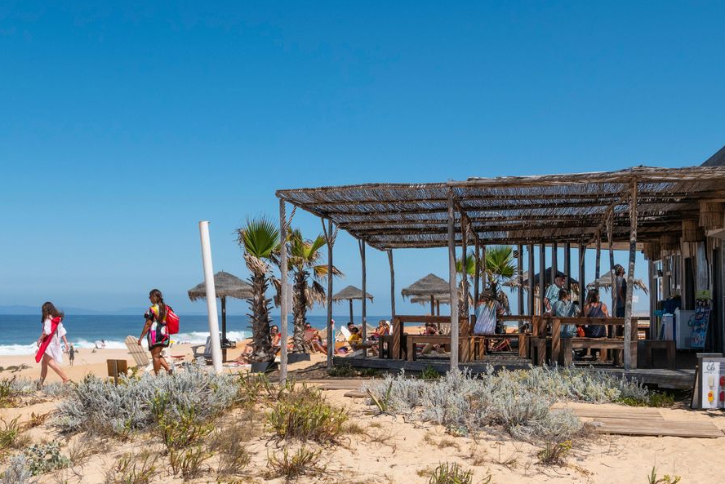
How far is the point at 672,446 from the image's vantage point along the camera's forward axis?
6.34 m

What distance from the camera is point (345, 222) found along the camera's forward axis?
11.8 m

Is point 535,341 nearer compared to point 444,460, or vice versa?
point 444,460

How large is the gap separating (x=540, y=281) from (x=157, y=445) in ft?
43.8

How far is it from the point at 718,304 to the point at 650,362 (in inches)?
126

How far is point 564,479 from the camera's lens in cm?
561

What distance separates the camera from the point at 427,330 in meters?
15.1

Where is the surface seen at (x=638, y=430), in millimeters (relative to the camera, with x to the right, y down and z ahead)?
(2768, 1895, 6723)

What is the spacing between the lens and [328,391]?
9183 mm

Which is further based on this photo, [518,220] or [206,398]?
[518,220]

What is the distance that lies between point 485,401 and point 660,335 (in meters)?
8.40

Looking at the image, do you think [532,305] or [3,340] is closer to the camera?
[532,305]

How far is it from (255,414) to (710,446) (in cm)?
455

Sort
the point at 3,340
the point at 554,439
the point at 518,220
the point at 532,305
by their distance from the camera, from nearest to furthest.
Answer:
1. the point at 554,439
2. the point at 518,220
3. the point at 532,305
4. the point at 3,340

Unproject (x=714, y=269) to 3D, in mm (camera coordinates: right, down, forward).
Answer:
(6308, 498, 11992)

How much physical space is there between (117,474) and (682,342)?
11.0 metres

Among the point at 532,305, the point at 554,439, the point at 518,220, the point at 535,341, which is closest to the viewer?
the point at 554,439

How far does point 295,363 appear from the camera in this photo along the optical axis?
15.0 metres

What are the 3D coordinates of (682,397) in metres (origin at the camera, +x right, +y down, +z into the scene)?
(4.20, 2.03, 8.76)

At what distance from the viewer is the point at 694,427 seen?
6.82m

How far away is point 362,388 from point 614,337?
414cm

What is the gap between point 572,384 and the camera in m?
8.59

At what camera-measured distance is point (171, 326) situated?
9156 millimetres
